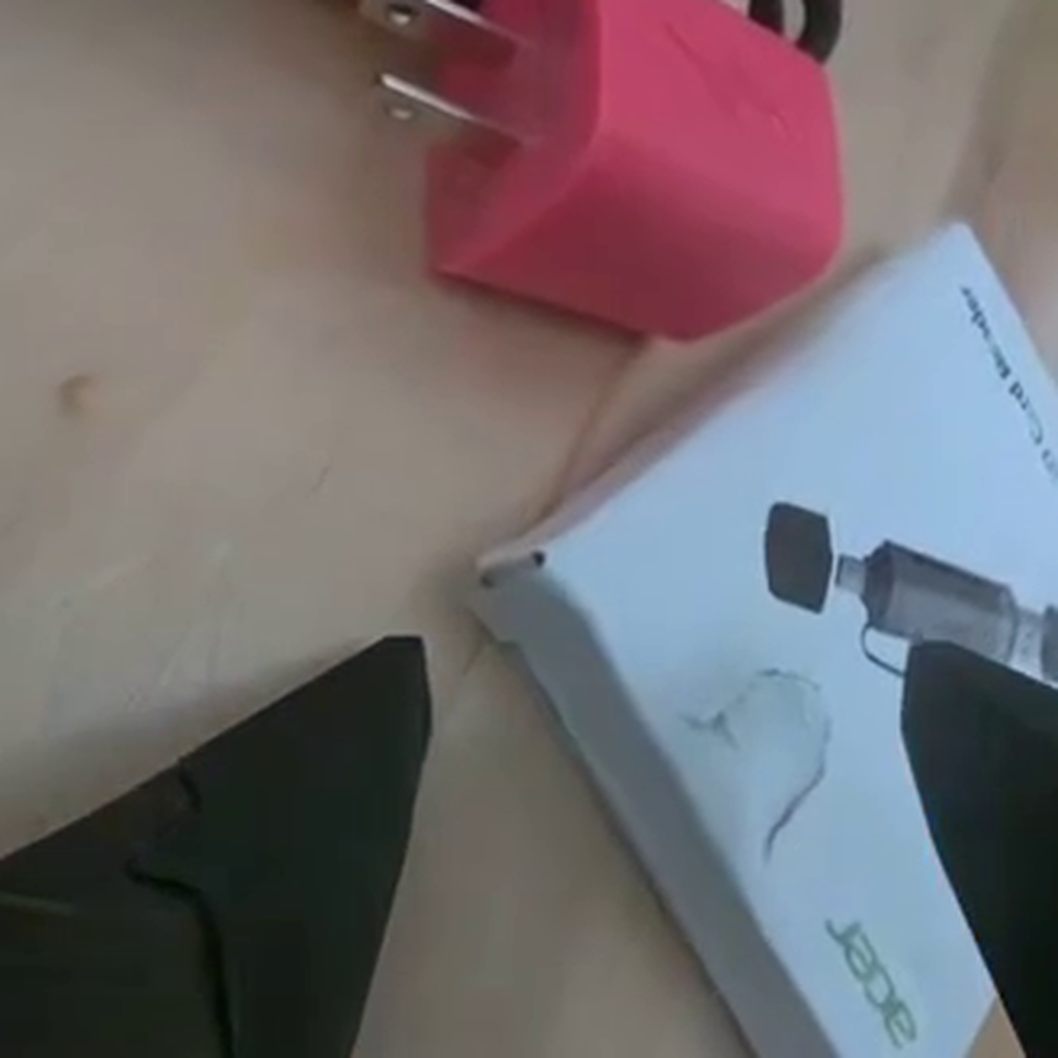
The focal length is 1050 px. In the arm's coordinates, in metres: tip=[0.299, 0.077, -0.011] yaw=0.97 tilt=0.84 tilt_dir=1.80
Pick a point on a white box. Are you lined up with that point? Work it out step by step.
White box: pixel (850, 734)
Where the gripper would land if lowered vertically: (667, 676)
Gap right in the picture ≈ 0.025 m
Gap up in the picture ≈ -0.006 m
Picture right, in the arm's axes = (cos(yaw), sin(yaw)) = (cos(0.97), sin(0.97)) = (0.565, 0.825)
Picture up, in the arm's axes = (-sin(yaw), cos(yaw)) = (-0.825, 0.565)
Move = gap right * picture right + gap up * picture up = 0.025 * (0.565, 0.825) + (-0.006) * (-0.825, 0.565) = (0.019, 0.017) m
New position = tip + move = (0.299, 0.077) + (0.019, 0.017) = (0.318, 0.094) m
Distance to move = sqrt(0.019^2 + 0.017^2) = 0.025 m
Lined up (within 0.02 m)? 0.025 >= 0.02, so no
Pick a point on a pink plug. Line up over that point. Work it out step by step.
Pink plug: pixel (628, 139)
Where the gripper would land if lowered vertically: (667, 676)
Gap right in the picture ≈ -0.018 m
Gap up in the picture ≈ 0.048 m
Picture right, in the arm's axes = (cos(yaw), sin(yaw)) = (cos(0.97), sin(0.97)) = (0.565, 0.825)
Picture up, in the arm's axes = (-sin(yaw), cos(yaw)) = (-0.825, 0.565)
Move = gap right * picture right + gap up * picture up = -0.018 * (0.565, 0.825) + 0.048 * (-0.825, 0.565) = (-0.050, 0.012) m
New position = tip + move = (0.299, 0.077) + (-0.050, 0.012) = (0.249, 0.089) m
Distance to move = sqrt((-0.050)^2 + 0.012^2) = 0.051 m
Lined up before moving (within 0.02 m)? 0.051 >= 0.02, so no
